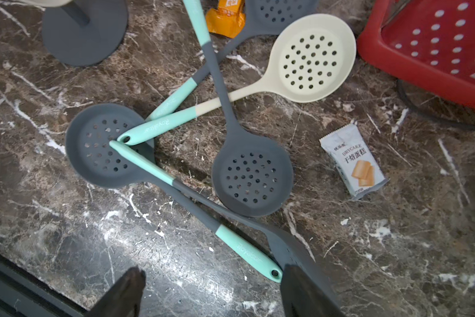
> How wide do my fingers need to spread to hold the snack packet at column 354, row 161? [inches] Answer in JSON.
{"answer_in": 1.9}
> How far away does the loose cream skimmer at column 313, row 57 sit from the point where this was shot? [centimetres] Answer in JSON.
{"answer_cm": 27.6}
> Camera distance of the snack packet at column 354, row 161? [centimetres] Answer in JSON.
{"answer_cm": 26.3}
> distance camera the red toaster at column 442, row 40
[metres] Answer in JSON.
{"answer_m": 0.217}
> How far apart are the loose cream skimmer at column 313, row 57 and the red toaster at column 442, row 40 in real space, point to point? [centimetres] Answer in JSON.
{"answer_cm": 12.5}
